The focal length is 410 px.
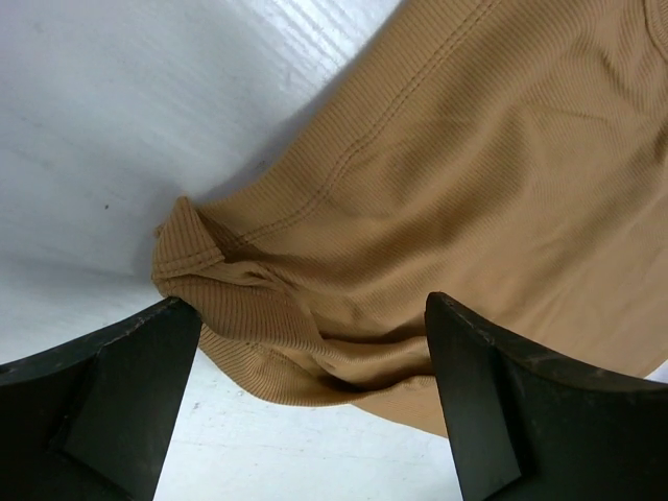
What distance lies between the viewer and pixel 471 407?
0.333ft

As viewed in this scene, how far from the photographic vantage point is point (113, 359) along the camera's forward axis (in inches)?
3.60

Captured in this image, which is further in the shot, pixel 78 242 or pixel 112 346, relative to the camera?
pixel 78 242

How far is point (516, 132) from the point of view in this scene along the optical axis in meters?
0.166

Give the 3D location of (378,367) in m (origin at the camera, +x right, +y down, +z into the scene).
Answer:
(0.029, 0.062, 0.225)

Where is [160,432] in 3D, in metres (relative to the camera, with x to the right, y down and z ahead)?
(-0.047, 0.051, 0.116)

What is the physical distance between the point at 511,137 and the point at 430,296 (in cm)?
7.7

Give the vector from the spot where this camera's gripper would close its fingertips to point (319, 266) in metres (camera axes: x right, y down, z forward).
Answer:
(0.003, -0.012, 0.023)

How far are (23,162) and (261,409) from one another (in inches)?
6.54

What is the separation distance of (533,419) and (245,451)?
0.704 ft

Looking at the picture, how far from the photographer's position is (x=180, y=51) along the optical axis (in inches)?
4.27

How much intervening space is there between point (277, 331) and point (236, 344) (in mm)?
23

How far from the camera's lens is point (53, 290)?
0.136m

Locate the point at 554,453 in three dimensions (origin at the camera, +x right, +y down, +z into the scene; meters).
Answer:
(0.037, 0.032, 0.065)

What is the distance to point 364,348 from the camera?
0.210 meters

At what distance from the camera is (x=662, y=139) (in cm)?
20.2

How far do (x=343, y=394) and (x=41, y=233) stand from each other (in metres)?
0.163

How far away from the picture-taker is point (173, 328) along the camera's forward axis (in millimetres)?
126

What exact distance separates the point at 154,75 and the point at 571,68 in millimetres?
154

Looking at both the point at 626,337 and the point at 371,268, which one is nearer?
the point at 371,268

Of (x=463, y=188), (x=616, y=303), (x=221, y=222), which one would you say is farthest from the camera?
(x=616, y=303)

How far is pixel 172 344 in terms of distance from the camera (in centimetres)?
12.5

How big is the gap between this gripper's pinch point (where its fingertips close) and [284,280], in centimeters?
2.4

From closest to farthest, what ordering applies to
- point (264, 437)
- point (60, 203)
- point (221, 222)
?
point (60, 203), point (221, 222), point (264, 437)

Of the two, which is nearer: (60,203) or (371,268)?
(60,203)

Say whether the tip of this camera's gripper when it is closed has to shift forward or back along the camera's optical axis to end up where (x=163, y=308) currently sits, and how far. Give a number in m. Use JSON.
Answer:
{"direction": "back", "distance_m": 0.027}

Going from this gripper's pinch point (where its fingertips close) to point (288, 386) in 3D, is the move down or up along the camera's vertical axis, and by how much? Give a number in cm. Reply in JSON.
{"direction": "down", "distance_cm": 4.9}
